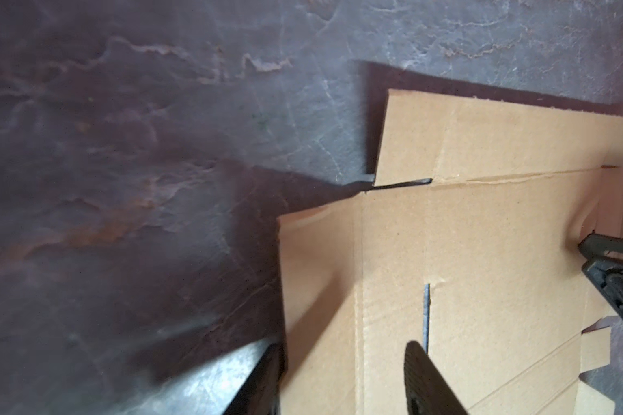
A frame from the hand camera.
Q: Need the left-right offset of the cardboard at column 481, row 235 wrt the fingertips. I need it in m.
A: right: 0.080 m
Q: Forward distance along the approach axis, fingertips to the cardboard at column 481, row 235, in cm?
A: 7.1 cm
